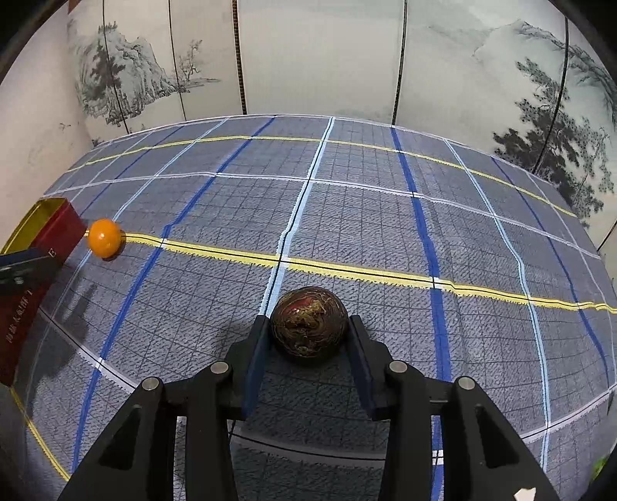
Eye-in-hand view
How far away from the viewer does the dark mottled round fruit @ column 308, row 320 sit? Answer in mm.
103 mm from the camera.
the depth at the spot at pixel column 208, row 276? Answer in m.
It's 0.150 m away.
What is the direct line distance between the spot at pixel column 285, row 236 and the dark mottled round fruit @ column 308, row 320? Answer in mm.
Around 84 mm, point to point.
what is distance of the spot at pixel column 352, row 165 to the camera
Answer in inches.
9.5 in, roughly.
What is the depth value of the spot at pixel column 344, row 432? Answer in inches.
3.6 in from the camera.
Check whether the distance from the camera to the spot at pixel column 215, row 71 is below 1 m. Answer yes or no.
yes
